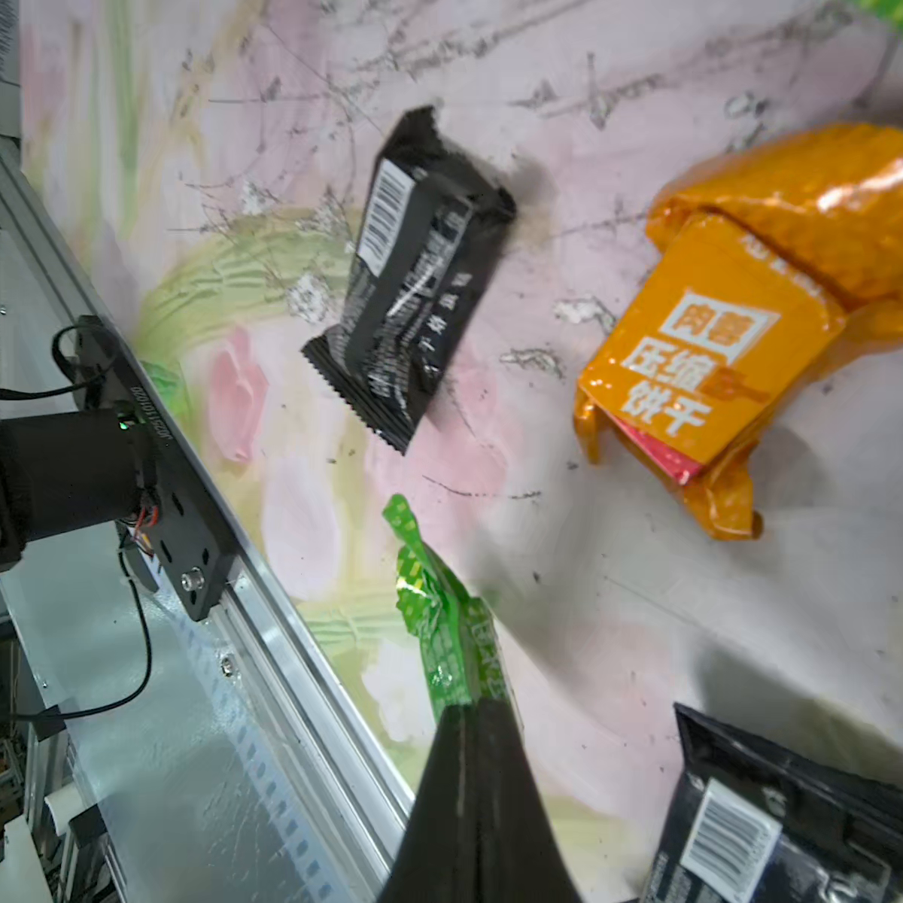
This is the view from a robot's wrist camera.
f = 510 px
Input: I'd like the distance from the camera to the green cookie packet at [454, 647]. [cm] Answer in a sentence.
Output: From the lens, the green cookie packet at [454, 647] is about 9.5 cm away.
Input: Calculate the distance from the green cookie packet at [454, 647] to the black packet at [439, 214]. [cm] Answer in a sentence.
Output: The real-world distance between the green cookie packet at [454, 647] and the black packet at [439, 214] is approximately 9.7 cm.
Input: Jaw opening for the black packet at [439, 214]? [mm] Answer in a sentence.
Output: The width across the black packet at [439, 214] works out to 40 mm.
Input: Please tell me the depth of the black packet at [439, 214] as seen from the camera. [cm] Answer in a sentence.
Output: Along the camera's viewing axis, the black packet at [439, 214] is 13.0 cm out.
